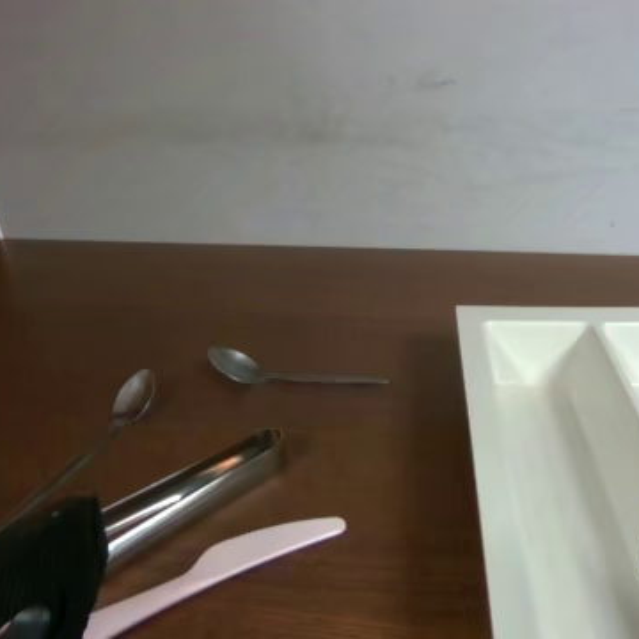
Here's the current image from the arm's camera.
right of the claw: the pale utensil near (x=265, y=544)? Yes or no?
No.
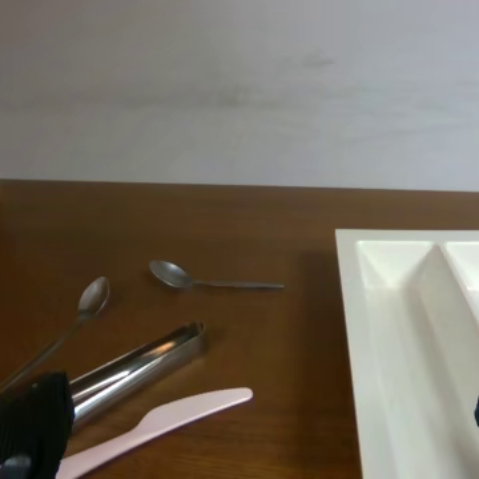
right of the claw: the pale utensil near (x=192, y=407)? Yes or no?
No.
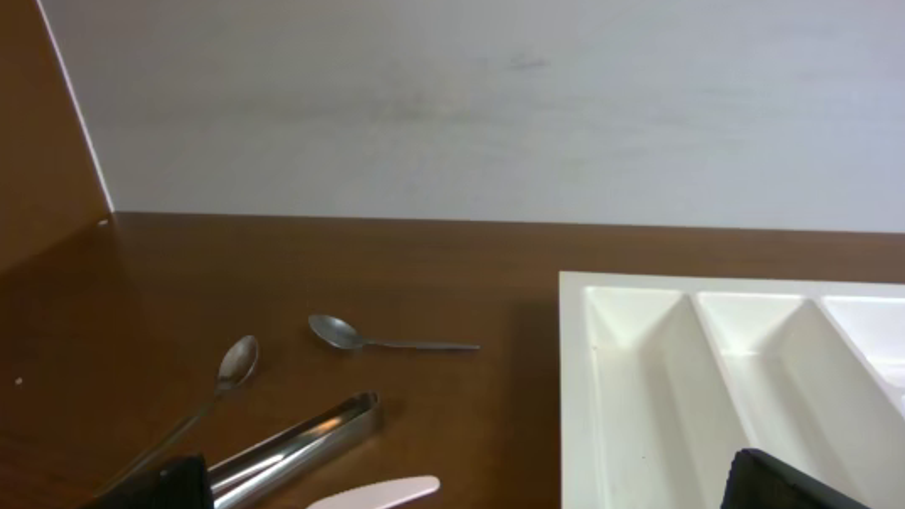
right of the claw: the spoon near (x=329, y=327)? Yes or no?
No.
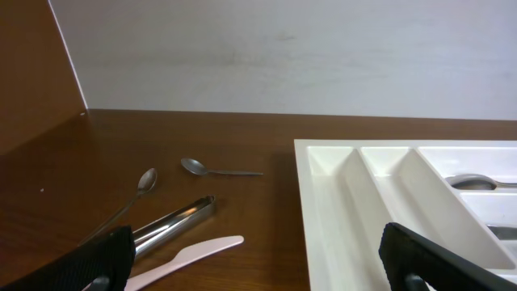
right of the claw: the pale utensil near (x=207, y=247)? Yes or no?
No.
